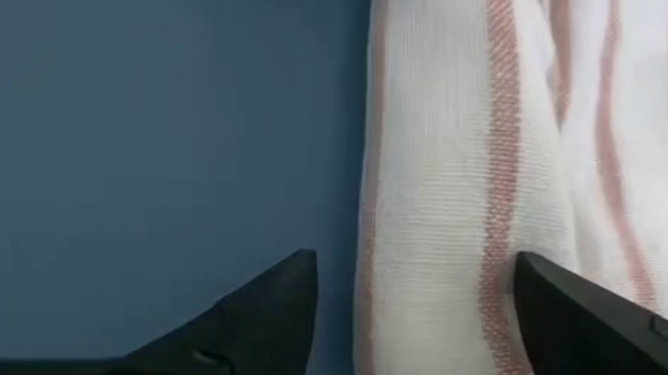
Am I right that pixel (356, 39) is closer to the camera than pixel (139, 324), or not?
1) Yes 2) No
2) No
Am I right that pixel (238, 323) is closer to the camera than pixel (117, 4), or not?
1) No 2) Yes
2) Yes
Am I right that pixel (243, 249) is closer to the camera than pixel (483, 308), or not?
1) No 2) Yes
1) No
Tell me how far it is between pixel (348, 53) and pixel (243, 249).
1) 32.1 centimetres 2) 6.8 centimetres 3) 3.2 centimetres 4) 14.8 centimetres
2) 6.8 centimetres
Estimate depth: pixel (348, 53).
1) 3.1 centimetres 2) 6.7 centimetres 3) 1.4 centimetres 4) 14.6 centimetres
4) 14.6 centimetres
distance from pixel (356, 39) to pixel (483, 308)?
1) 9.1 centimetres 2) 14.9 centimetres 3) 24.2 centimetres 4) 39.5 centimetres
1) 9.1 centimetres
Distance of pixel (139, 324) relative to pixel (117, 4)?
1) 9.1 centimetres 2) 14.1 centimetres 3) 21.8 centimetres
1) 9.1 centimetres
